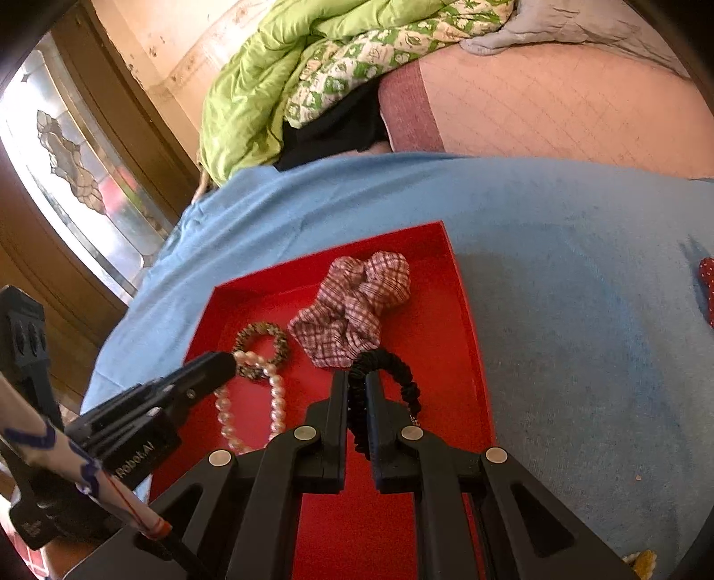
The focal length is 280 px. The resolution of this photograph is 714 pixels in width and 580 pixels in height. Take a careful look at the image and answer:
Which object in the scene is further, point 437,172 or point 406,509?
point 437,172

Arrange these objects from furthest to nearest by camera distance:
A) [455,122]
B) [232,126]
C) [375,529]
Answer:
1. [232,126]
2. [455,122]
3. [375,529]

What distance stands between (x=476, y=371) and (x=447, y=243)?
8.9cm

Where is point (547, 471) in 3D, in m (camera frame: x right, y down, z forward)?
(0.103, 0.086, 0.097)

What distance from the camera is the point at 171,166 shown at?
0.803m

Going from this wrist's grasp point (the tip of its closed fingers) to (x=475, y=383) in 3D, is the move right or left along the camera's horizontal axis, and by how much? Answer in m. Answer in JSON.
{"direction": "right", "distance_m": 0.071}

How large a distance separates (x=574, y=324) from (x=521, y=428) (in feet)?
0.262

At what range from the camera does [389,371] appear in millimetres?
139

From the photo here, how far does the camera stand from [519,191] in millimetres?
240

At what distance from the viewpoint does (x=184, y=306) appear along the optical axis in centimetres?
33.6

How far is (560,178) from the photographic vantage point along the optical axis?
0.746 feet

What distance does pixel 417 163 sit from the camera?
357 millimetres

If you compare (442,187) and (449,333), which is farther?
(442,187)

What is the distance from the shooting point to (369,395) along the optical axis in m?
0.100

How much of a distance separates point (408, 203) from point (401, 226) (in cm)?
4.7

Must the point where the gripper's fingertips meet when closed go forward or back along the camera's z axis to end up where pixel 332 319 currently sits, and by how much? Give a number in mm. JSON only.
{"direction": "forward", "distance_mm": 64}

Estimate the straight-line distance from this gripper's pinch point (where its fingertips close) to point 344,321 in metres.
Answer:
0.066

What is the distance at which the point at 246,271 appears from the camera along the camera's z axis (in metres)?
0.334

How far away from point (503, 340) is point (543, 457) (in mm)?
80

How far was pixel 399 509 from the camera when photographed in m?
0.117

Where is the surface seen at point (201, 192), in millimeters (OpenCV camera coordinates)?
(-425, -327, 641)

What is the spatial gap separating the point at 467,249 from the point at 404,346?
0.349 feet

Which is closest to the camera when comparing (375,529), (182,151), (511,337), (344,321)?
(375,529)

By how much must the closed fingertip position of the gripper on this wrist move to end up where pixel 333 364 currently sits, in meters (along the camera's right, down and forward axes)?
(-0.014, 0.002, 0.056)

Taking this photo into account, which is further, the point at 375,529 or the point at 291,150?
the point at 291,150

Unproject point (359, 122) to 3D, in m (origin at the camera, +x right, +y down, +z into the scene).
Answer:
(0.013, -0.350, 0.434)

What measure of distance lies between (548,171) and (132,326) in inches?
27.02
